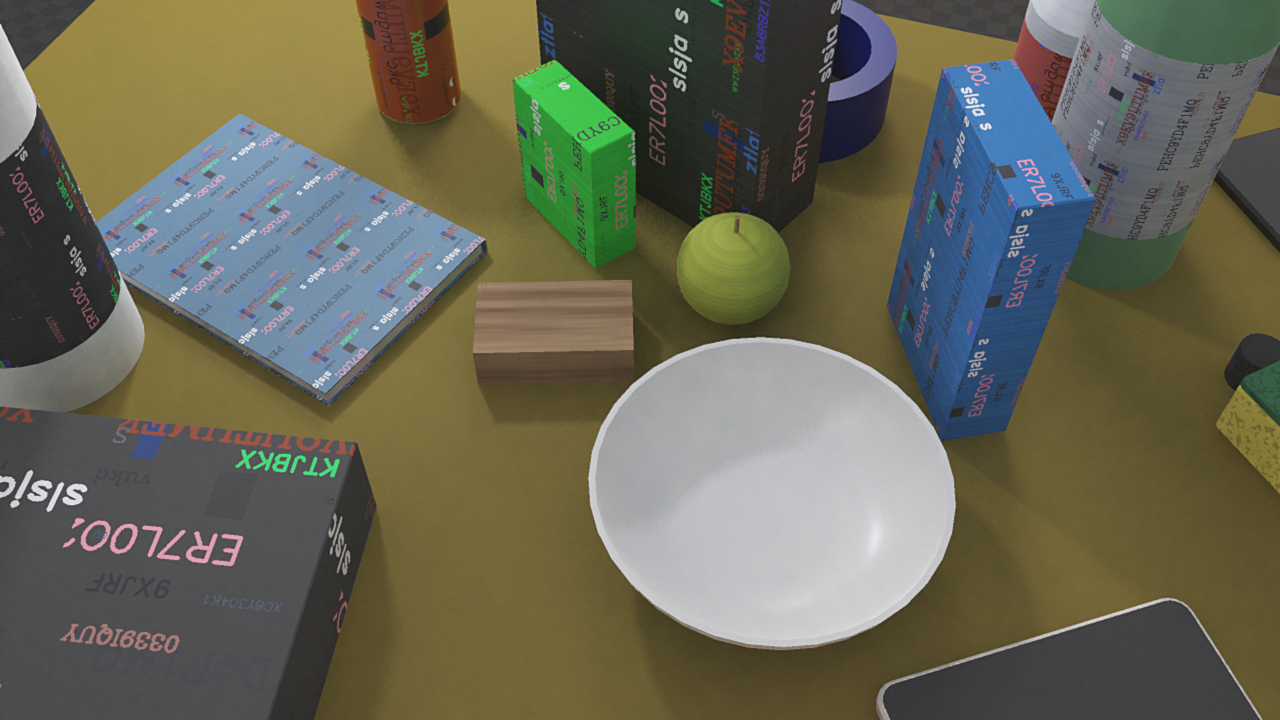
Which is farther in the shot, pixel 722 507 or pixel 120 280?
pixel 120 280

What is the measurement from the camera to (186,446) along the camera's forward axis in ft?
1.854

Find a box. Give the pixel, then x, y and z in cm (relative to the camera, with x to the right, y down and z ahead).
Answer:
(984, 246), at (14.9, -4.9, 54.4)

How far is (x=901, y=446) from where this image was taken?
1.979 feet

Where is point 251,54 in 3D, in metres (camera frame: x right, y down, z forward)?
(-0.255, -0.201, 0.827)

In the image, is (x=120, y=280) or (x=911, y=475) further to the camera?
(x=120, y=280)

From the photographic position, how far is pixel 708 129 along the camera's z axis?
0.663 metres

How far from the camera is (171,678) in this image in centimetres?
49.6

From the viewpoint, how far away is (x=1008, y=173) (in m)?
0.519

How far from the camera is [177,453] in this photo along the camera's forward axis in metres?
0.563

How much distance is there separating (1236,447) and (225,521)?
0.485 meters

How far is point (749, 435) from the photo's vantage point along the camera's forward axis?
629mm

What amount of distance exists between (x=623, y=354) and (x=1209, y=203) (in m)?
0.369

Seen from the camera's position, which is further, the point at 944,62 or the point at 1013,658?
the point at 944,62

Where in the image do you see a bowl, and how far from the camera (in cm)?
[771,493], 61.0 cm

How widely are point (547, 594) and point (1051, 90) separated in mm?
403

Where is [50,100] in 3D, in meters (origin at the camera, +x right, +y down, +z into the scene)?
(-0.374, -0.165, 0.798)

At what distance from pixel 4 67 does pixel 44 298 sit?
11.4 centimetres

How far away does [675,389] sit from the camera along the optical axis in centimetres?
62.1
